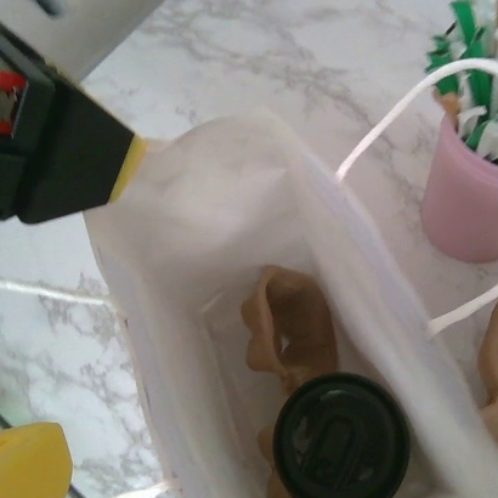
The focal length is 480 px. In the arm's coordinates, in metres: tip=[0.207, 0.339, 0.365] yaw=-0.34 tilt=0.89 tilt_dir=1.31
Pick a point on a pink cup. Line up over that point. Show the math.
Pink cup: at (480, 207)
Spot straight below the gripper: (338, 471)
Gap right in the image: about 0.118 m
Gap up in the image: about 0.195 m
Image right, in the arm's axes = (cos(yaw), sin(yaw)) = (cos(-0.34), sin(-0.34)) = (0.943, -0.333)
Image up, in the arm's axes = (-sin(yaw), cos(yaw)) = (0.333, 0.943)
Move = gap right * image right + gap up * image up = 0.118 * (0.943, -0.333) + 0.195 * (0.333, 0.943) = (0.176, 0.145) m
Goal = tip + move = (0.207, 0.339) + (0.176, 0.145) = (0.383, 0.484) m
Length of the move = sqrt(0.176^2 + 0.145^2) = 0.228 m
Lined up before moving (within 0.02 m)? 0.228 >= 0.02, so no
